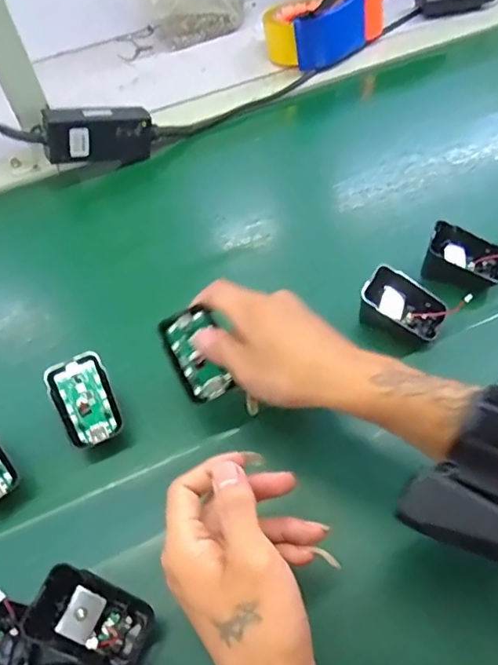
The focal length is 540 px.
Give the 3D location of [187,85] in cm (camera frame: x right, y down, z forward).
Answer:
(-8.2, -33.1, 72.8)

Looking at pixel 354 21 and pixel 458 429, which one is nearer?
pixel 458 429

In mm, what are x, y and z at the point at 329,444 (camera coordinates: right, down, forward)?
(62, 86, 410)

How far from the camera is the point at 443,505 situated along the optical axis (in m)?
0.291

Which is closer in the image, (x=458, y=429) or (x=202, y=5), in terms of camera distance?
(x=458, y=429)

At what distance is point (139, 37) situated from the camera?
83.2 centimetres

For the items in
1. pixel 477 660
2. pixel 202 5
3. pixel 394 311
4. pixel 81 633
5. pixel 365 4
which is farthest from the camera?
pixel 202 5

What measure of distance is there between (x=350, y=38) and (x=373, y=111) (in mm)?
134

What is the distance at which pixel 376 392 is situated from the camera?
1.018 feet

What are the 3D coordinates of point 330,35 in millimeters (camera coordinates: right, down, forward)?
(105, -379, 694)

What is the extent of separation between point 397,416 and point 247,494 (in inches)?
3.81

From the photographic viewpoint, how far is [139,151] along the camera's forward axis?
629 mm

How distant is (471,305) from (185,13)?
1.940 ft

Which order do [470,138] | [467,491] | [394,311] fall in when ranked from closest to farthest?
[467,491]
[394,311]
[470,138]

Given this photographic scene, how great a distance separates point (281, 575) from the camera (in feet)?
0.851

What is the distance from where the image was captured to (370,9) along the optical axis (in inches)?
27.21

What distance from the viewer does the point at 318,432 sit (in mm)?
412

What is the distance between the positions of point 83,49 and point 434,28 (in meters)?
0.510

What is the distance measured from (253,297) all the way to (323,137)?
1.689 ft

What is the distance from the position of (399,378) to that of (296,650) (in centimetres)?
15.2

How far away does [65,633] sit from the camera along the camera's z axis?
321 millimetres

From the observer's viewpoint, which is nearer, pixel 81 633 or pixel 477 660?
pixel 81 633
